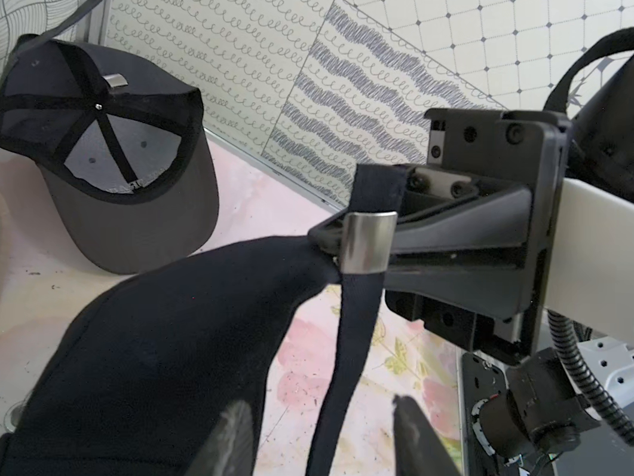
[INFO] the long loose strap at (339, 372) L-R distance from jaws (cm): 0.6 to the right
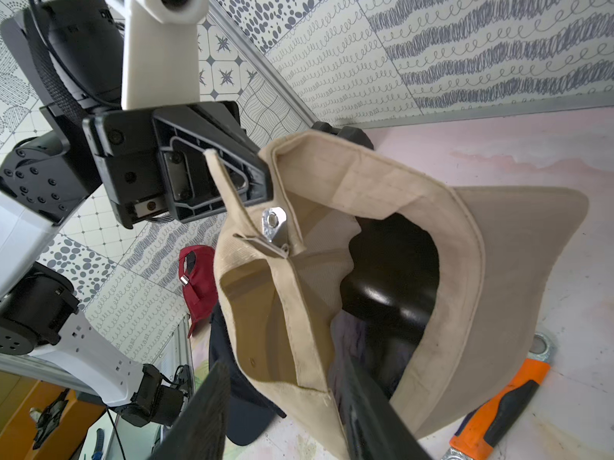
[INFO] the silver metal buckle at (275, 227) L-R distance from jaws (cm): 0.4 to the left
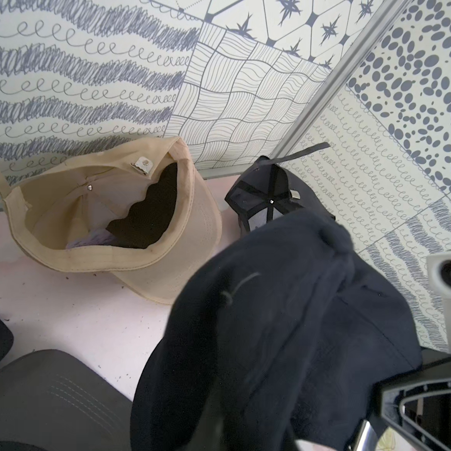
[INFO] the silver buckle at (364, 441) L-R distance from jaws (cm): 6.8 to the right
